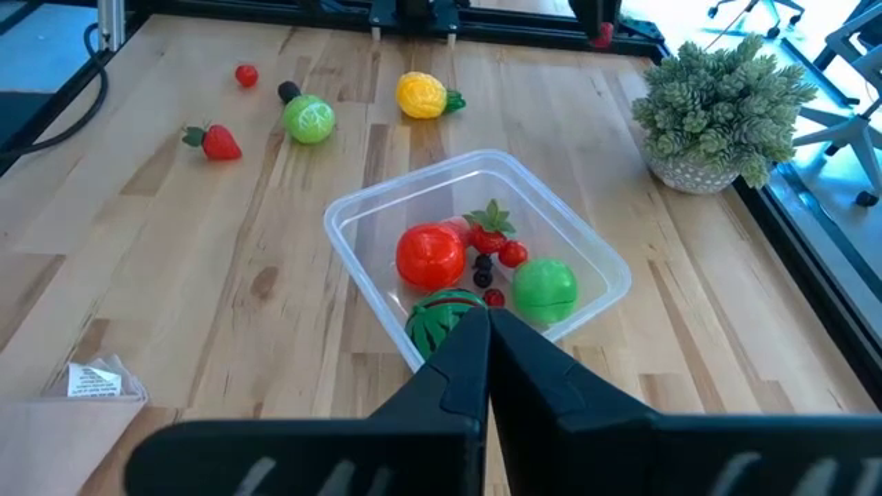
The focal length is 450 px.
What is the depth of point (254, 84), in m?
0.528
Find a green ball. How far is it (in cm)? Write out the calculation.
Location: (543, 283)
Endpoints: (513, 291), (578, 291)
Size in the image = 578 - 513 = 65 px
Physical size ≈ 4.4 cm
Depth = focal length * physical size / size in the image = 450 * 4.4 / 65 = 30.5 cm
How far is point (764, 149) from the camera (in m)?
0.407
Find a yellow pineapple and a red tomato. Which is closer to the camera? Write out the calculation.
Yellow pineapple: pixel (427, 101), depth ≈ 50.1 cm
Red tomato: pixel (430, 252), depth ≈ 32.8 cm
Depths: 32.8 < 50.1
Closer: red tomato
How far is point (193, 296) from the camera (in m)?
0.338
